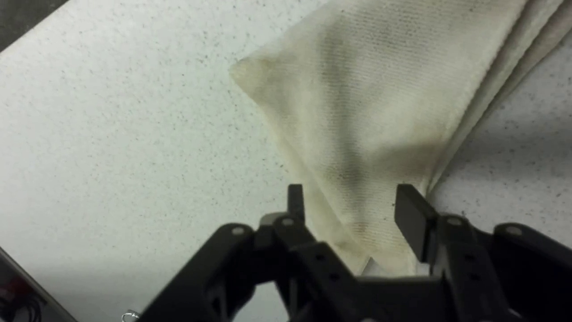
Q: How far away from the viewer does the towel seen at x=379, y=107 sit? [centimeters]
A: Approximately 19.2 cm.
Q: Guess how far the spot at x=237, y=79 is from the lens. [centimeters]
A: Approximately 21.4 cm.
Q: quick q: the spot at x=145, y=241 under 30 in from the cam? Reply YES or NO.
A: YES.
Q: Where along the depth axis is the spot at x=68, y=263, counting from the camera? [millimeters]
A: Approximately 478 mm.
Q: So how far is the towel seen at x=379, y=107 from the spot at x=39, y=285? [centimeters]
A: Approximately 65.8 cm.
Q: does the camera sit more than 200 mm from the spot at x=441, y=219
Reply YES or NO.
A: NO.
